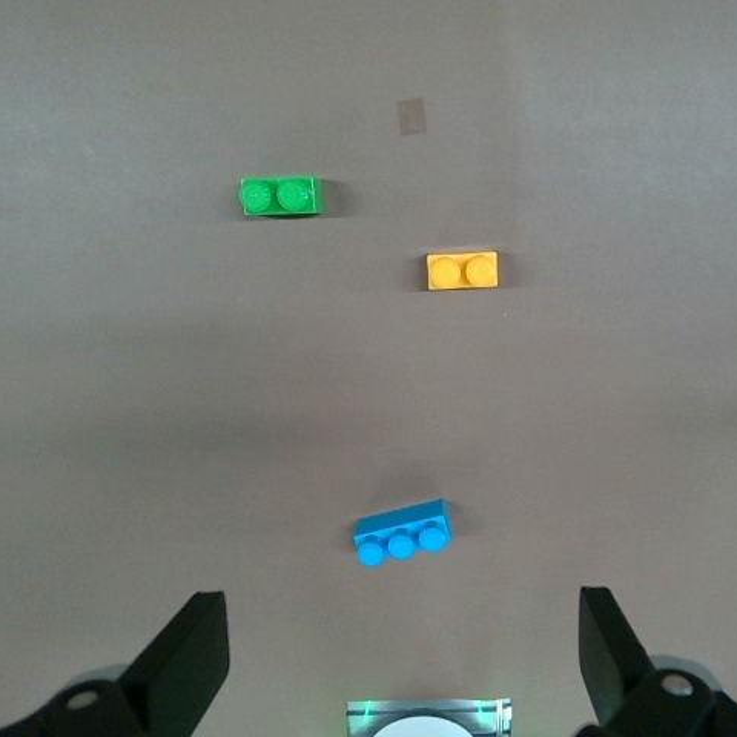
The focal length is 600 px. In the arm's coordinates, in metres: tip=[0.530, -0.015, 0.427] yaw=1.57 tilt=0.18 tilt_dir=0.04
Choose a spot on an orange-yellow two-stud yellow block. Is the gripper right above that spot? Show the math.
Orange-yellow two-stud yellow block: at (450, 269)
Where the gripper would land: (429, 320)
Error right in the picture ~ 0.021 m
Error up in the picture ~ 0.052 m
Picture right, in the arm's axes = (cos(yaw), sin(yaw)) = (cos(1.57), sin(1.57)) = (0.001, 1.000)
Picture up, in the arm's axes = (-sin(yaw), cos(yaw)) = (-1.000, 0.001)
Move = error right * picture right + error up * picture up = 0.021 * (0.001, 1.000) + 0.052 * (-1.000, 0.001) = (-0.052, 0.021) m
Goal = tip + move = (0.530, -0.015) + (-0.052, 0.021) = (0.478, 0.006) m
Distance to move = sqrt((-0.052)**2 + 0.021**2) = 0.056 m
Lined up (within 0.02 m)? 0.056 >= 0.02, so no
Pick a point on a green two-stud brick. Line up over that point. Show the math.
Green two-stud brick: at (287, 195)
Where the gripper would land: (429, 320)
Error right in the picture ~ -0.115 m
Error up in the picture ~ 0.119 m
Picture right, in the arm's axes = (cos(yaw), sin(yaw)) = (cos(1.57), sin(1.57)) = (0.001, 1.000)
Picture up, in the arm's axes = (-sin(yaw), cos(yaw)) = (-1.000, 0.001)
Move = error right * picture right + error up * picture up = -0.115 * (0.001, 1.000) + 0.119 * (-1.000, 0.001) = (-0.119, -0.115) m
Goal = tip + move = (0.530, -0.015) + (-0.119, -0.115) = (0.411, -0.130) m
Distance to move = sqrt((-0.119)**2 + (-0.115)**2) = 0.165 m
Lined up already (within 0.02 m)? 0.165 >= 0.02, so no
